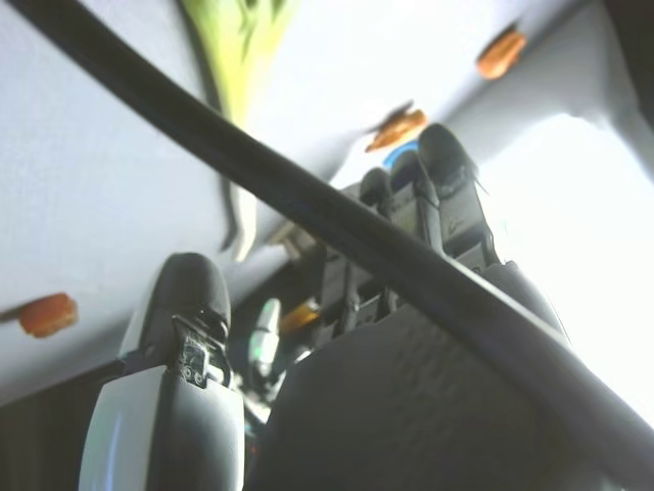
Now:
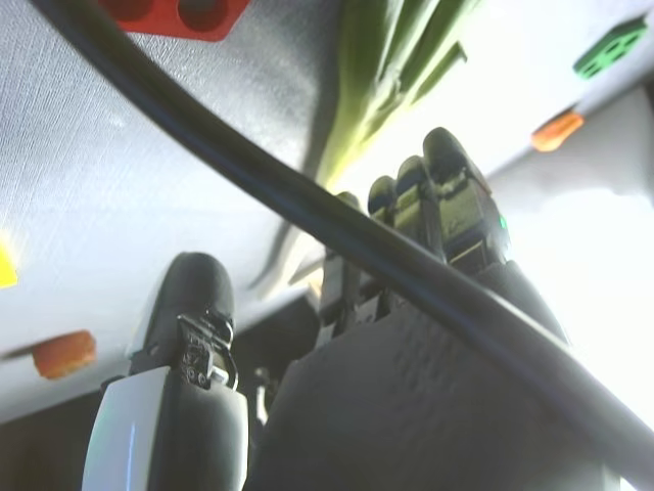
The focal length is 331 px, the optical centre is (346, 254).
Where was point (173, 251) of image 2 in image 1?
[114, 204]
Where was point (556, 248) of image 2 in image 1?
[522, 179]
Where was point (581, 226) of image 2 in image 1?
[545, 154]
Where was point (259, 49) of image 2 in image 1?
out of view
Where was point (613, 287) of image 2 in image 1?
[581, 213]
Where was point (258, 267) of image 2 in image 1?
[220, 224]
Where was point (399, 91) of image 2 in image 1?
[247, 8]
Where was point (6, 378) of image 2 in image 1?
[8, 345]
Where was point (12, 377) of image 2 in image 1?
[13, 344]
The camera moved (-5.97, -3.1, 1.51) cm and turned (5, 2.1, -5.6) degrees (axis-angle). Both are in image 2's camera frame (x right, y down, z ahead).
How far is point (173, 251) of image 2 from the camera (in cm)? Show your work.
Same point in image 1: (114, 204)
Lens distortion: small
Corrected for the turn = (114, 204) rotated by (-5, -2.1, 5.6) degrees = (103, 209)
Parallax in x = 103 − 173 = -70 px
Pixels from centre = 103 − 346 = -243 px
Depth = (focal length × move right − pixels from centre × move ahead) ÷ parallax = (331 × (-5.97) − (-243) × 1.51) ÷ (-70) = (-1976.07 − (-366.93)) ÷ (-70) = -1609.14 ÷ (-70) = 23.0 cm
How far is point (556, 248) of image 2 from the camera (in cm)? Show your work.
Same point in image 1: (522, 179)
Lens distortion: small
Corrected for the turn = (522, 179) rotated by (-5, -2.1, 5.6) degrees = (509, 226)
Parallax in x = 509 − 556 = -47 px
Pixels from centre = 509 − 346 = 163 px
Depth = (focal length × move right − pixels from centre × move ahead) ÷ parallax = (331 × (-5.97) − 163 × 1.51) ÷ (-47) = (-1976.07 − 246.13) ÷ (-47) = -2222.2 ÷ (-47) = 47.3 cm
